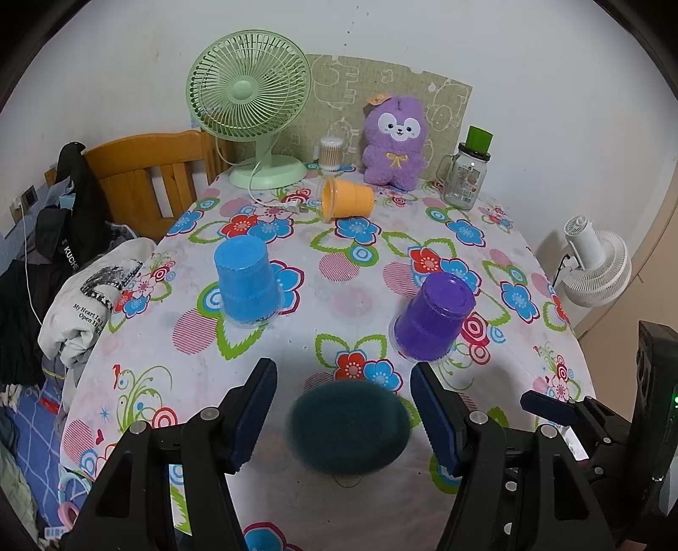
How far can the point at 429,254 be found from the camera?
39.1cm

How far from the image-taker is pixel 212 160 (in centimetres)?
54.9

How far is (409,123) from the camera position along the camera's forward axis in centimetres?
45.6

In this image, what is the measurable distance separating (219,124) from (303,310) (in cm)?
36.0

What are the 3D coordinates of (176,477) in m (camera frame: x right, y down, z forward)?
(-0.148, 0.163, 0.154)

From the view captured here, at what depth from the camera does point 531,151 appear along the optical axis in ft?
1.630

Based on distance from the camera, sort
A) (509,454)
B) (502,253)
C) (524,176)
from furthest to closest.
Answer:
(524,176) > (502,253) > (509,454)

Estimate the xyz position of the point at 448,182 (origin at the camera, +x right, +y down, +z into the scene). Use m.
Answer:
(0.235, -0.247, 0.498)

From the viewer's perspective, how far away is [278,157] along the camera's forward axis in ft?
1.835

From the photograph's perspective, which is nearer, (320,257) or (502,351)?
(502,351)

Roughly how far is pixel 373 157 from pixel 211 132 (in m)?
0.336

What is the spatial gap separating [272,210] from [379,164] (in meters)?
0.250

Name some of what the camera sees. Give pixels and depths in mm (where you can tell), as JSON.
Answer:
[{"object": "purple cup", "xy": [434, 316], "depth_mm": 221}, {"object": "glass mug jar", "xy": [463, 178]}, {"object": "dark teal cup", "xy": [349, 425]}, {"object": "wooden chair", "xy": [148, 178], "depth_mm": 584}, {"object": "purple plush toy", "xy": [394, 142], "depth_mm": 467}, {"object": "green fan", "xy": [250, 106], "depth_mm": 324}]

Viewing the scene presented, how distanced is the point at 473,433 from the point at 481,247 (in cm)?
44.2

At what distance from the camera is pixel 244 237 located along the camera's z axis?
25.0 cm

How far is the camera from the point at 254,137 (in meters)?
0.396

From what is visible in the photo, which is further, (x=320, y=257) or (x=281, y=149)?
(x=281, y=149)

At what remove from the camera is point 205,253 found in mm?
346
